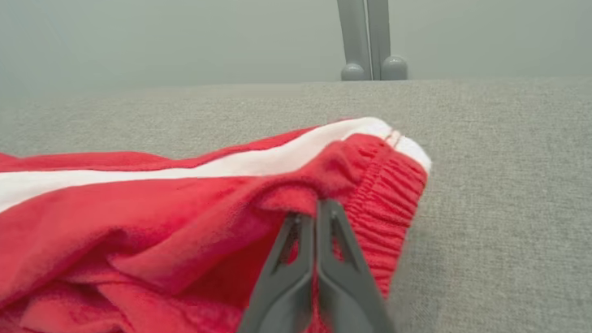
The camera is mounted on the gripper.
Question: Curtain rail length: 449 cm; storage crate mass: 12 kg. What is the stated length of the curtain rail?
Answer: 449 cm

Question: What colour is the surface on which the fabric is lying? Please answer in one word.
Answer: Grey

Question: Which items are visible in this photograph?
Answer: Red and white garment, gripper, grey surface

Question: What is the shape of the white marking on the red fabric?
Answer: A long stripe

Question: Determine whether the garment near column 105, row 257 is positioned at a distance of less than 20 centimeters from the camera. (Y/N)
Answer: Y.

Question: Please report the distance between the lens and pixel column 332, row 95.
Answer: About 32.4 centimeters.

